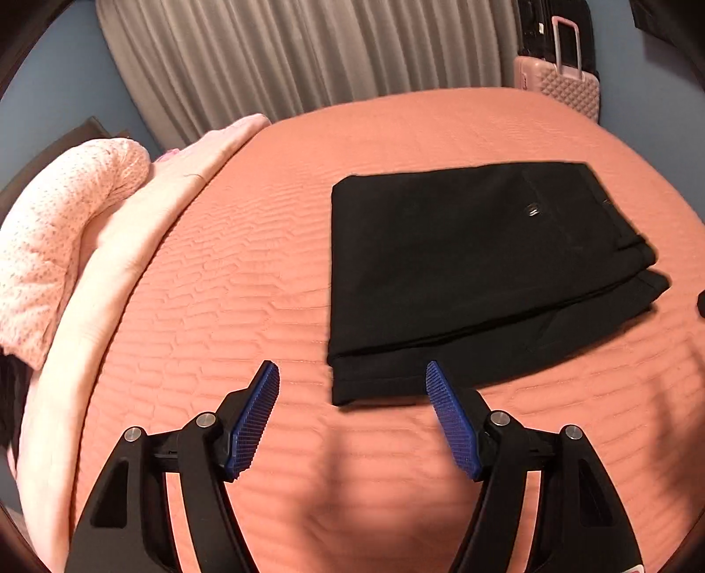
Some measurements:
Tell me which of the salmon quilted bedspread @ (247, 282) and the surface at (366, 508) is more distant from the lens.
the salmon quilted bedspread @ (247, 282)
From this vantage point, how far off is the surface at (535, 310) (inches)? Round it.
6 in
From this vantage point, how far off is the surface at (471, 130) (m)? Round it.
0.43 m
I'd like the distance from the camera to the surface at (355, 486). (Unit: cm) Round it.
14 cm
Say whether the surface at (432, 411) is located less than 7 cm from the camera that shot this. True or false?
false
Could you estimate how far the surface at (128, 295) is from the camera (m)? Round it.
0.33 m
